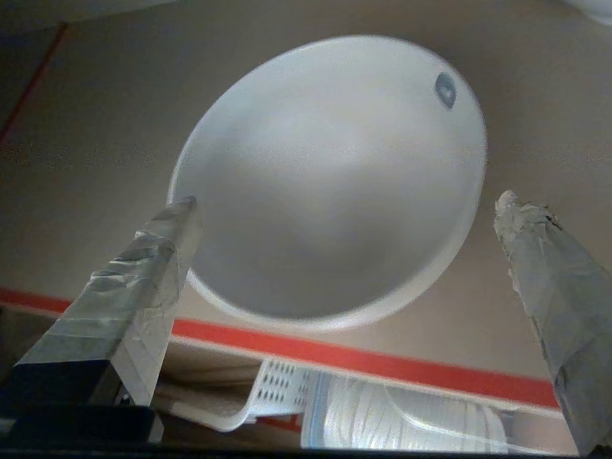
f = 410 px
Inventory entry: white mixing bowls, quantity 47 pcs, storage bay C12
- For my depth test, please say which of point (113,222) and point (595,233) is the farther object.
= point (113,222)
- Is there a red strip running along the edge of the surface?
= Yes, there is.
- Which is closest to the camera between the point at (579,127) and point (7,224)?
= point at (579,127)
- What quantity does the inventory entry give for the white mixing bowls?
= 47 pcs
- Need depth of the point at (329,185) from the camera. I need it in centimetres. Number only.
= 18.4
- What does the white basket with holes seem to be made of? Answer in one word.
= Plastic
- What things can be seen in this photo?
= A large white bowl, two tape-wrapped gripper fingers, a surface with red edging, and a white basket with holes beside other items below.
